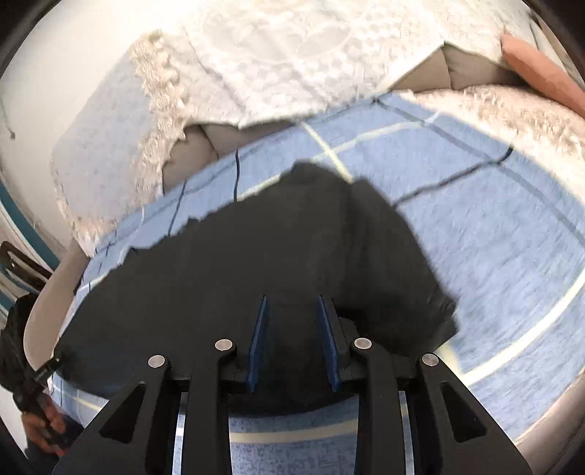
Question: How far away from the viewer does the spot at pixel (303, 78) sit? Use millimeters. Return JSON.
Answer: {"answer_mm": 413}

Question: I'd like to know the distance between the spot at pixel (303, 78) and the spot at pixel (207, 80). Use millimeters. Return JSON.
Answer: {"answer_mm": 243}

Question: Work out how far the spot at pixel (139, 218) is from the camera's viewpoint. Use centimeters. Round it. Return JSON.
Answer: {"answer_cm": 54}

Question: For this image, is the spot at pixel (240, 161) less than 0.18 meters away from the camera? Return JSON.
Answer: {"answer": false}

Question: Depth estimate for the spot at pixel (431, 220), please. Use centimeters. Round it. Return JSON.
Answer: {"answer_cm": 16}

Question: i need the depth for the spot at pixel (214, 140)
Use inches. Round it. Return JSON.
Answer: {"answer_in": 21}

